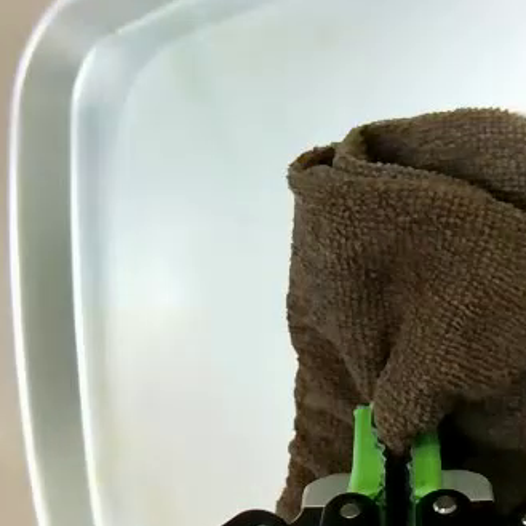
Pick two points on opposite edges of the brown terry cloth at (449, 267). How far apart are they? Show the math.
Physical span ~ 7.8 cm
Opposite edges: (449, 444), (450, 111)
Span in the image = sqrt((450 - 449)**2 + (444 - 111)**2) = 333 px
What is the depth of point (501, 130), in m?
0.12
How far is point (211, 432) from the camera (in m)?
0.22
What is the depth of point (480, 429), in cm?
12.9
